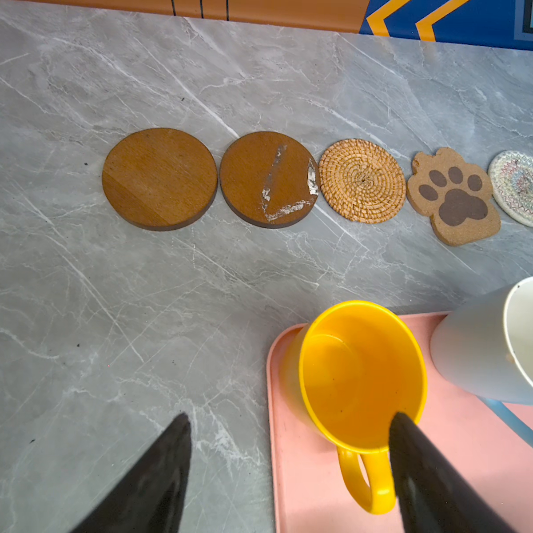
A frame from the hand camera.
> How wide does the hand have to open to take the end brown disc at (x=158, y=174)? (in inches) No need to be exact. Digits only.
4
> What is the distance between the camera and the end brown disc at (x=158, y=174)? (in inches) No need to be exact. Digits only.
12
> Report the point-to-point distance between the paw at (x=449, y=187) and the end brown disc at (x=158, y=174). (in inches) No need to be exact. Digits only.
13
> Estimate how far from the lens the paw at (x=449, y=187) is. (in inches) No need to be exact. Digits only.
14
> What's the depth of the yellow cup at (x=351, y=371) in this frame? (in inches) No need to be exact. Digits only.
10
